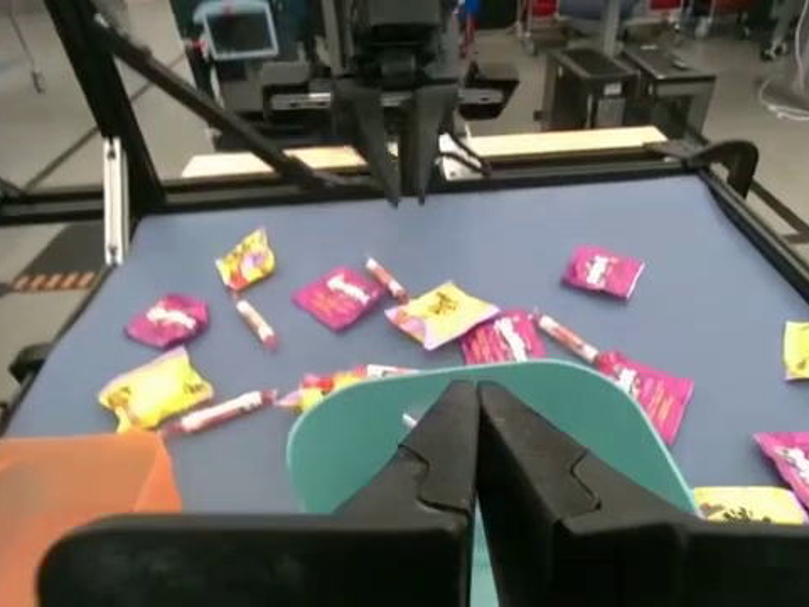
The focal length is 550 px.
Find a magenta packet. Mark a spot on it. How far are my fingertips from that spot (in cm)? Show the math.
Where the fingertips would meet: at (484, 398), depth ≈ 10.9 cm
Magenta packet: at (172, 321), depth ≈ 53.4 cm
Ahead = object depth - fingertip depth = 53.4 - 10.9 = 42.5 cm
Right of the fingertips ≈ -26.4 cm
Down from the fingertips ≈ -0.3 cm
Total distance = √(ahead² + right² + down²) = √(42.5² + (-26.4)² + (-0.3)²) = 50.0 cm
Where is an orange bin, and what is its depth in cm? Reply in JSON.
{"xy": [32, 486], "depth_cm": 37.0}
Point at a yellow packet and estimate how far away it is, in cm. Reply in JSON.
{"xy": [160, 388], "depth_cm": 44.7}
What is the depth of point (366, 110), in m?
0.366
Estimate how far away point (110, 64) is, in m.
0.603
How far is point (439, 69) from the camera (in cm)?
38.4
